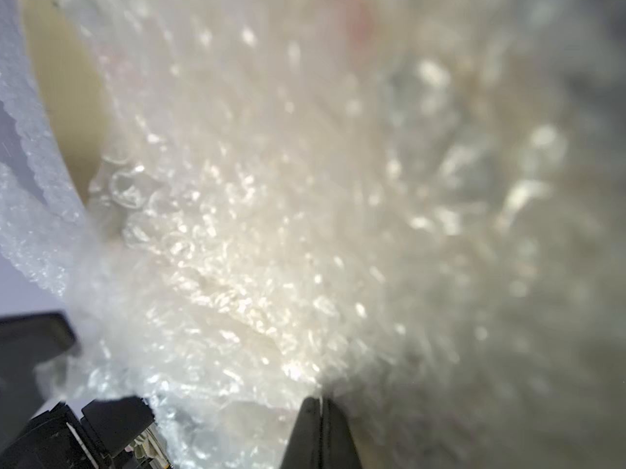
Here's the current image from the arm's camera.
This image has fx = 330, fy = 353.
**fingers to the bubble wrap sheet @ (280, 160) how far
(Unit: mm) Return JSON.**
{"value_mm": 72}

